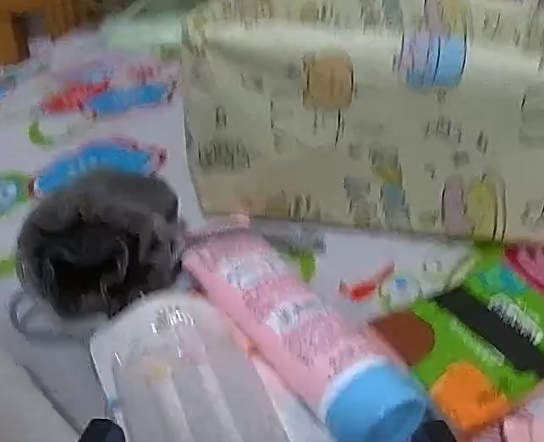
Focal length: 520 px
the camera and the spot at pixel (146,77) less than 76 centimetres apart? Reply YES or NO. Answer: YES
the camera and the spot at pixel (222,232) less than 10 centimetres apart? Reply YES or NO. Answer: NO
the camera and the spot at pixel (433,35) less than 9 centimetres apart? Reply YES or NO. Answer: NO
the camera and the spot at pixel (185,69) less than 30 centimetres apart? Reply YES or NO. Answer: YES
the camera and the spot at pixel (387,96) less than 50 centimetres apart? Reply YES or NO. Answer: YES
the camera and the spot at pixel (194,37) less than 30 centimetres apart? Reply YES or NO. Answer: YES
